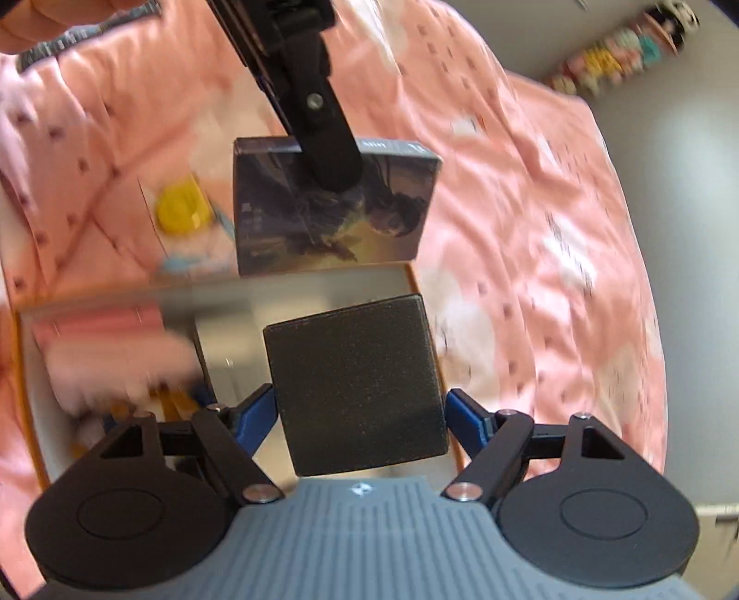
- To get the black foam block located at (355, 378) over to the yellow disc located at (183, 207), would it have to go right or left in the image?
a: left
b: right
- a: left
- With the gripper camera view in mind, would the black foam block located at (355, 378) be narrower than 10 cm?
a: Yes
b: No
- a: Yes
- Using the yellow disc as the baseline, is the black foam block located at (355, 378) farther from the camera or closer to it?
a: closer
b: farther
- a: closer
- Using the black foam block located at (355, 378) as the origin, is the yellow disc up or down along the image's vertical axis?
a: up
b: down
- a: up
